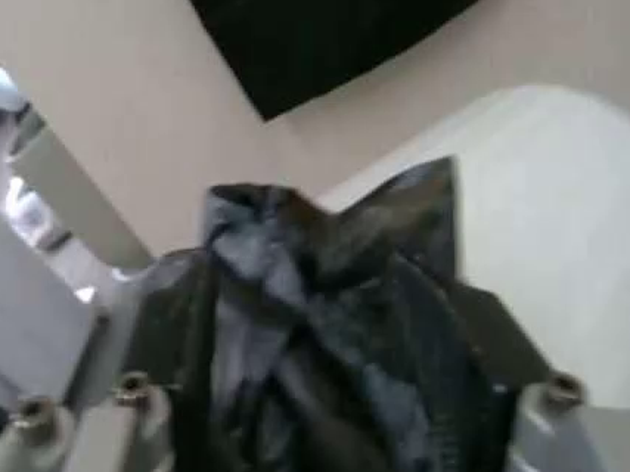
how much farther is pixel (126, 263) compared to pixel (132, 92)
Answer in a sentence. -> The front-to-back separation from pixel (132, 92) back to pixel (126, 263) is 629 mm.
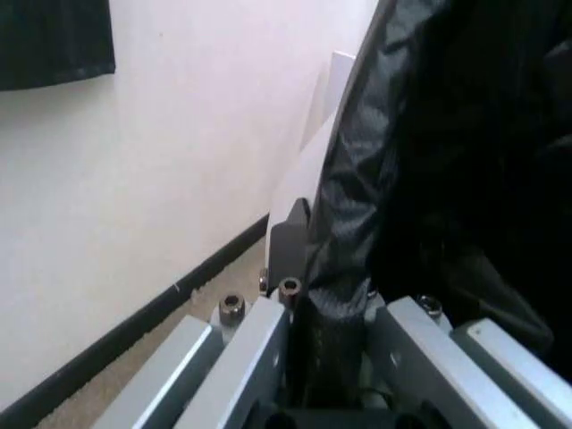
how much farther is pixel (31, 65) compared to pixel (382, 340)
Answer in a sentence. -> The front-to-back separation from pixel (382, 340) back to pixel (31, 65) is 225 mm.
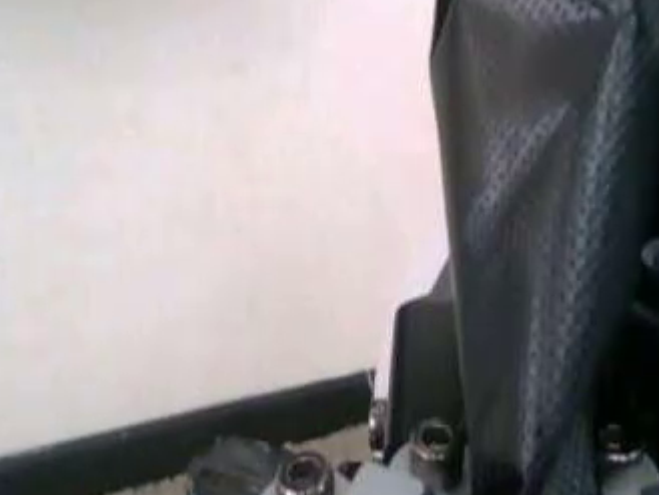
how much farther is pixel (271, 307) compared to pixel (553, 427)
Answer in a sentence. -> The front-to-back separation from pixel (553, 427) back to pixel (271, 307) is 513 mm.
